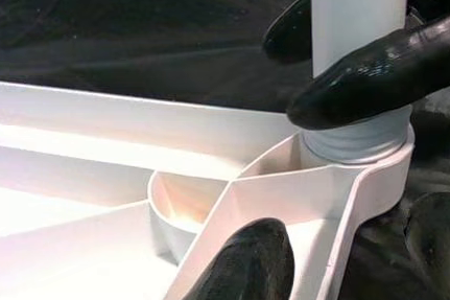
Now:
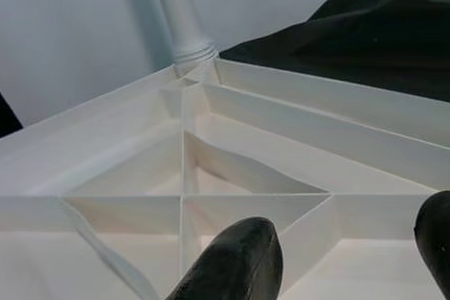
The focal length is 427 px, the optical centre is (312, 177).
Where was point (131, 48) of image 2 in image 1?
out of view
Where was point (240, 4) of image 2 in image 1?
out of view
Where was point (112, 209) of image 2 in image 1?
out of view
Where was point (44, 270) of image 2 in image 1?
out of view
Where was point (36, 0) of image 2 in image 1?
out of view
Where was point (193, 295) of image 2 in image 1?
on the gripper
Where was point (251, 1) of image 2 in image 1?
out of view
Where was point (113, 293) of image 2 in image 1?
out of view
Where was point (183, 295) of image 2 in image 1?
on the gripper
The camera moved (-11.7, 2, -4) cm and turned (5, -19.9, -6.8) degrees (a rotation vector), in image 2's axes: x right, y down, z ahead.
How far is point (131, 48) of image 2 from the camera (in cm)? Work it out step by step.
Same point in image 1: out of view, so can't triangulate
Estimated depth ≈ 52.2 cm
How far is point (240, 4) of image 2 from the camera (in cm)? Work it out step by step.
Same point in image 1: out of view, so can't triangulate
Estimated depth ≈ 59.1 cm
